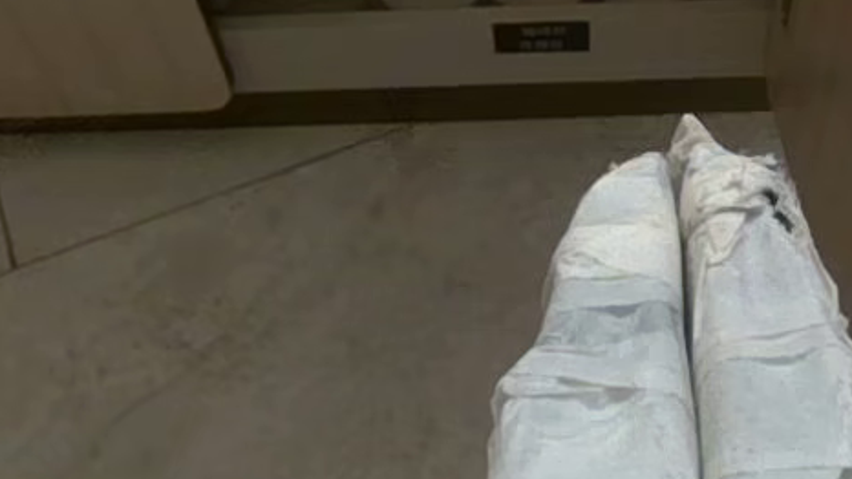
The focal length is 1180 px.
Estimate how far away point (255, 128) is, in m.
0.967
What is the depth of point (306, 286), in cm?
88.2
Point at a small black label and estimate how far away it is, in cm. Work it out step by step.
Position in the image: (564, 35)
Endpoints: (494, 36), (589, 36)
Span in pixels = 589 - 494 = 95 px
Real span: about 7.1 cm
Distance = focal length * real span / span in pixels = 1180 * 7.1 / 95 = 88.2 cm
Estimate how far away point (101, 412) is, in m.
0.826
